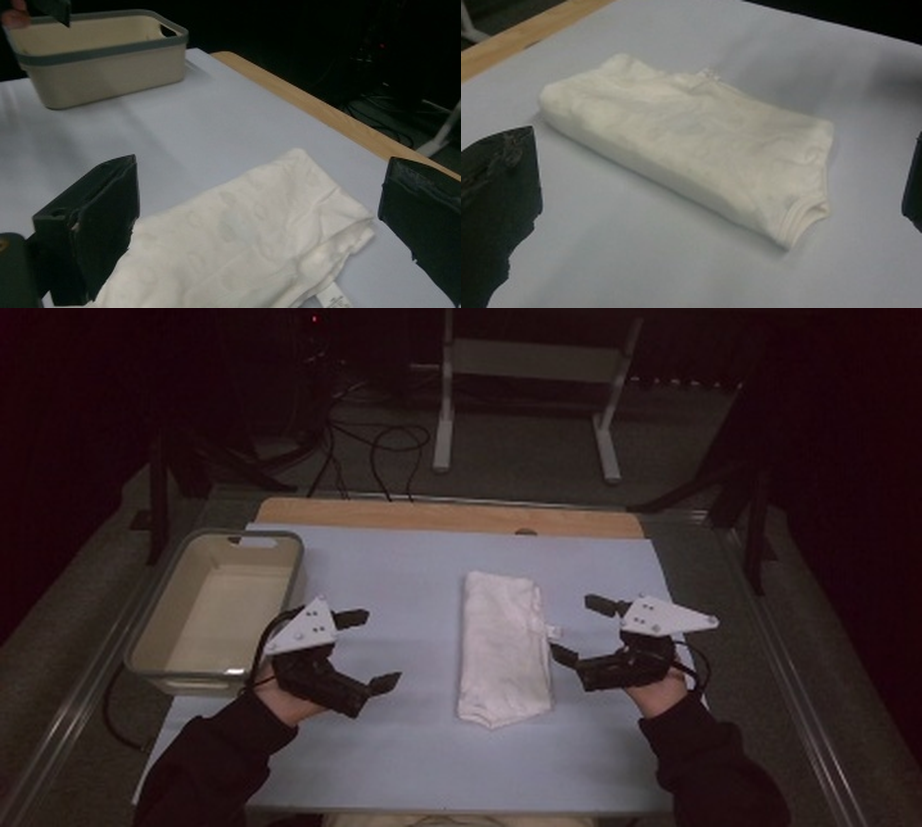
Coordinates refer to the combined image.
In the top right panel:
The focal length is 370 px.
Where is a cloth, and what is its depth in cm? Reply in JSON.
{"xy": [692, 135], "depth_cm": 31.5}
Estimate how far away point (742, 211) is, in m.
0.27
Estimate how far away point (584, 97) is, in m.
0.34
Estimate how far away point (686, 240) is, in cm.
26.6
